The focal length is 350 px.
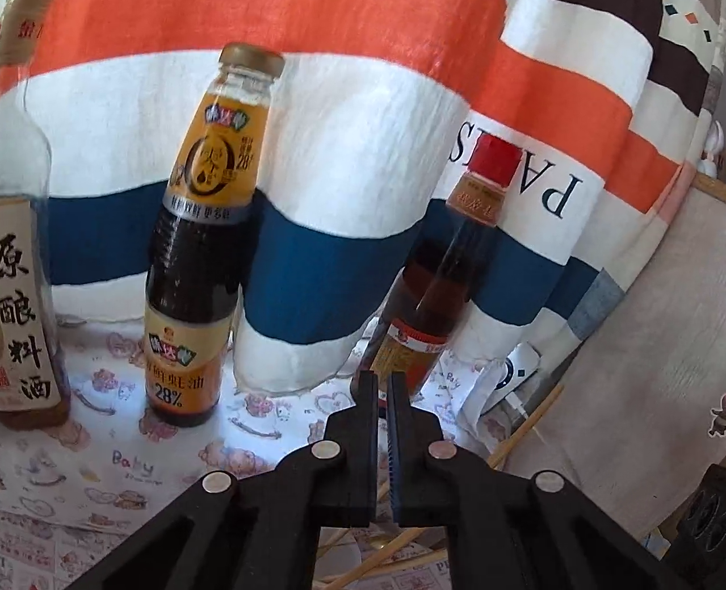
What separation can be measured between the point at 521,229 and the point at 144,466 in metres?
0.322

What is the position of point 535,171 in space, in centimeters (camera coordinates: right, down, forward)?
(12.8, -9.2, 22.6)

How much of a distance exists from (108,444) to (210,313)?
0.421ft

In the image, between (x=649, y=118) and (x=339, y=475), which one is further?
(x=649, y=118)

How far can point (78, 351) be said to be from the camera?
22.0 cm

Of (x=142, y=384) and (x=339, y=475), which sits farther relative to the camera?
(x=142, y=384)

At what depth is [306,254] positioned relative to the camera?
157 mm

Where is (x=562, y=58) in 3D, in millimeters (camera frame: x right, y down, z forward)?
(150, -180, 187)

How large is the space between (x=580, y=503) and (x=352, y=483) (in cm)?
5.3

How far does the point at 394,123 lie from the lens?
13.0 cm

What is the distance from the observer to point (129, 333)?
24.7cm

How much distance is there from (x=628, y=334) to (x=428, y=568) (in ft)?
1.114

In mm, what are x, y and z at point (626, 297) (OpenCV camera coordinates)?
(254, 4, 267)

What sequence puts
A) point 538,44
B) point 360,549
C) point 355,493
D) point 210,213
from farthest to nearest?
1. point 360,549
2. point 538,44
3. point 210,213
4. point 355,493

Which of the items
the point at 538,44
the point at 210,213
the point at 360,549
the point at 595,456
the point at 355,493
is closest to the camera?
the point at 355,493

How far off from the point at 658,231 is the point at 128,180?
1.344 ft

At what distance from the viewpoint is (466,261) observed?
10.17 inches

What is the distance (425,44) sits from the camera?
11.2cm

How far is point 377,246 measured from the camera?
0.556ft

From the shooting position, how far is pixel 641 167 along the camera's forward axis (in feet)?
0.744

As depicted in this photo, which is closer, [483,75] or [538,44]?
[483,75]

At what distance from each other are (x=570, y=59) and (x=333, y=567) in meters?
0.430

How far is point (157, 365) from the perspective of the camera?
0.632 ft
